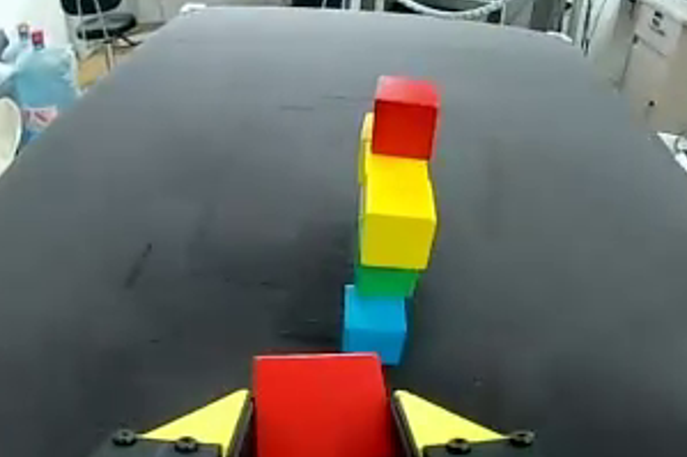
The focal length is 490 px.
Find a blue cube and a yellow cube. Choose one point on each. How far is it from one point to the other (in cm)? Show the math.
Blue cube: pixel (373, 318), depth ~ 23.4 cm
Yellow cube: pixel (398, 210), depth ~ 20.5 cm
Offset in the image plane ~ 5.3 cm
Depth offset = 23.4 - 20.5 = 2.9 cm
Total distance = sqrt(offset in the image plane**2 + depth offset**2) = sqrt(5.3**2 + 2.9**2) = 6.0 cm
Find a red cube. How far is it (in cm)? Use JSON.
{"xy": [322, 405], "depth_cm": 10.4}
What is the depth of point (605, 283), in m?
0.29
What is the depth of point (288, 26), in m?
0.70
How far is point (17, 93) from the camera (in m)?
1.74
